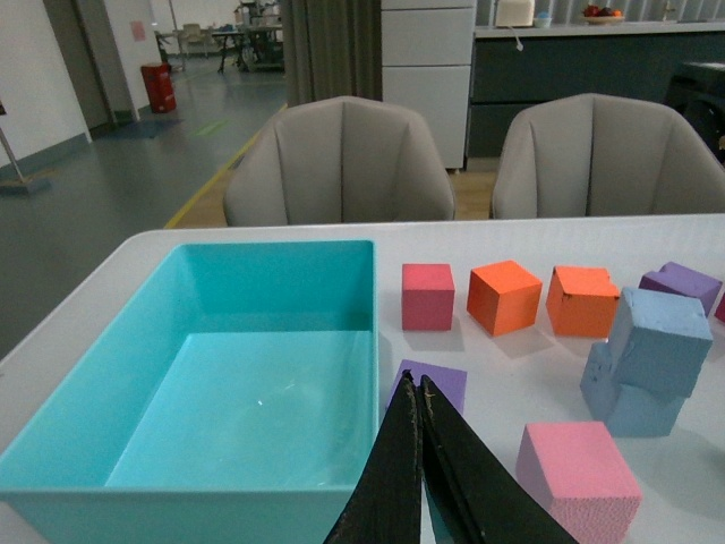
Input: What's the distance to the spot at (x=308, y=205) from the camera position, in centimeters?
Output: 100.4 cm
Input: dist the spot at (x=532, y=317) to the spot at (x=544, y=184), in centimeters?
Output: 51.2 cm
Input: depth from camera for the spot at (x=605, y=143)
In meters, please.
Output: 0.933 m
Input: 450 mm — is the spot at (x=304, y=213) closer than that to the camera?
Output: no
